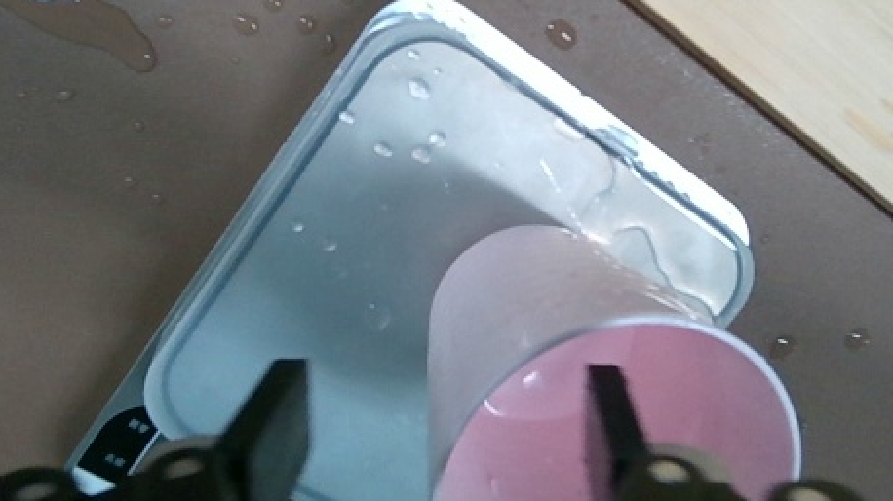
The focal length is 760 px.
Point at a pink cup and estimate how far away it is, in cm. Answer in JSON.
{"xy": [533, 307], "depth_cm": 15.5}
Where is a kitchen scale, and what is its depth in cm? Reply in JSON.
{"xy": [441, 141], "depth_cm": 21.0}
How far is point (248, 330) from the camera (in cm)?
21.5
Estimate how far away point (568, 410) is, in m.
0.211
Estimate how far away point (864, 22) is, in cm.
24.8
